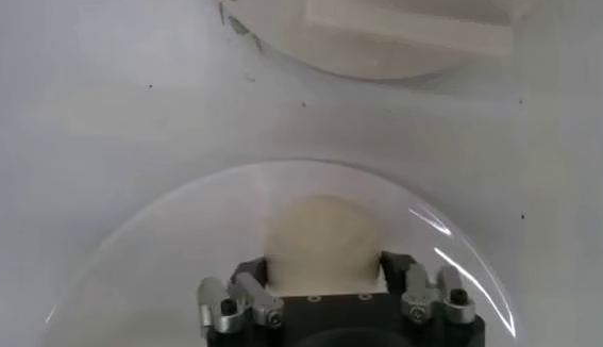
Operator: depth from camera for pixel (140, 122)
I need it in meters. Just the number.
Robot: 0.244
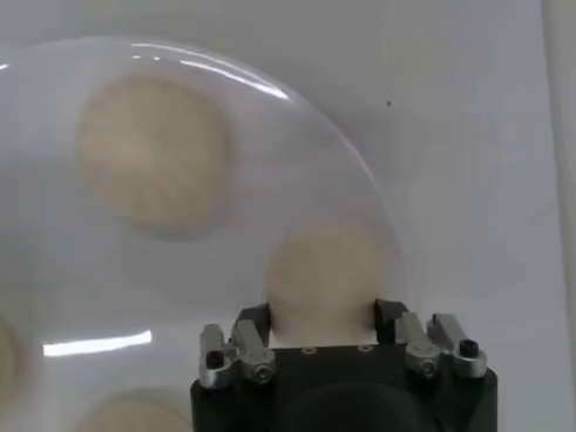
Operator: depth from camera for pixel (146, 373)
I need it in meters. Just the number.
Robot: 0.254
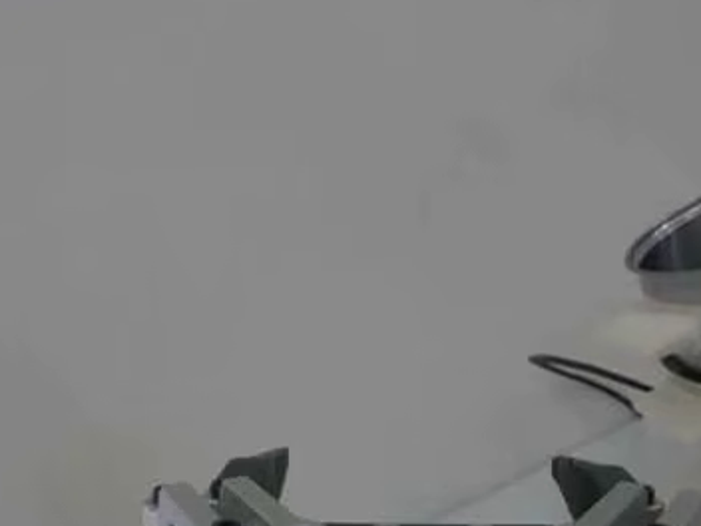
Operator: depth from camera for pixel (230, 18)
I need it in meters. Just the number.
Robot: 0.642
